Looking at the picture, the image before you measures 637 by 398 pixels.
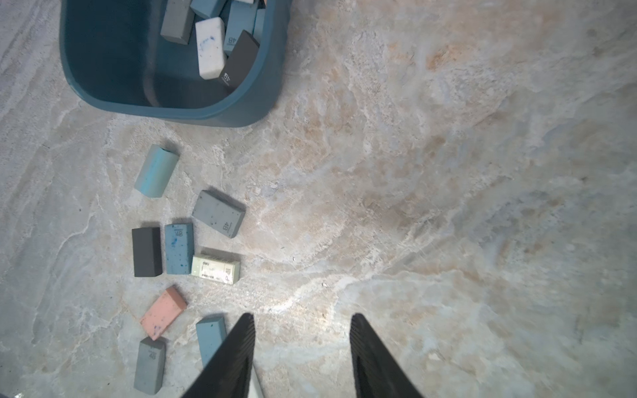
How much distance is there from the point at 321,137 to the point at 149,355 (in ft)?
0.831

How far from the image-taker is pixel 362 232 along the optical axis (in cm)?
18.8

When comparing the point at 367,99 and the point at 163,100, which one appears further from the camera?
the point at 163,100

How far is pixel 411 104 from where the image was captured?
0.591 feet

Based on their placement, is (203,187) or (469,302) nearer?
(469,302)

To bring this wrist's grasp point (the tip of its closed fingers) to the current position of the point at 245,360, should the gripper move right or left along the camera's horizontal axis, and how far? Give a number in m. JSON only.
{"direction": "left", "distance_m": 0.021}

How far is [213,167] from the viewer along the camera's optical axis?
21.4 cm

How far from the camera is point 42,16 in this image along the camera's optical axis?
0.834ft

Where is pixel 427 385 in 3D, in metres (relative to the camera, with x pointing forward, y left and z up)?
(0.178, -0.099, -0.139)

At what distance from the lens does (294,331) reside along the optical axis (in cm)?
19.9

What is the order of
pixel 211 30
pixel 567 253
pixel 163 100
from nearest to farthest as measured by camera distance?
pixel 567 253 → pixel 211 30 → pixel 163 100

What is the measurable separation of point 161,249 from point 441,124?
0.903ft

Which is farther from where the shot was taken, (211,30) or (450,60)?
(211,30)

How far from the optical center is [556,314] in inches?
6.38

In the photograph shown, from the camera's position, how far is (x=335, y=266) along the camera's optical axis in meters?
0.192

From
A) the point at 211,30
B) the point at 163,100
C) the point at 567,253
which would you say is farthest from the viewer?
the point at 163,100

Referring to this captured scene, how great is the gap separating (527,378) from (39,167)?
0.503 metres

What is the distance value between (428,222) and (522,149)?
3.27 inches

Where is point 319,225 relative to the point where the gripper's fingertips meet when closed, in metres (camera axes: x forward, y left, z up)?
(0.100, -0.013, 0.029)

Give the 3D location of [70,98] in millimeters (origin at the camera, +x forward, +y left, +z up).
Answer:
(247, 258, 104)

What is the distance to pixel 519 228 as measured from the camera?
0.166 metres

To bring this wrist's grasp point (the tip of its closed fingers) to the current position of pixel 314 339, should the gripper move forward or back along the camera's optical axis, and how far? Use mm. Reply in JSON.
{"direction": "forward", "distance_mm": 101}

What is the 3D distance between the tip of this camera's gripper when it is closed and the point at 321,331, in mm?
116

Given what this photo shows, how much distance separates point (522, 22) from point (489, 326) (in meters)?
0.214

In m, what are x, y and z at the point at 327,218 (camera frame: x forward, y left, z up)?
(0.193, -0.020, -0.015)

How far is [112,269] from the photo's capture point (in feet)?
0.777

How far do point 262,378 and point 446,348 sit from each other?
15.9cm
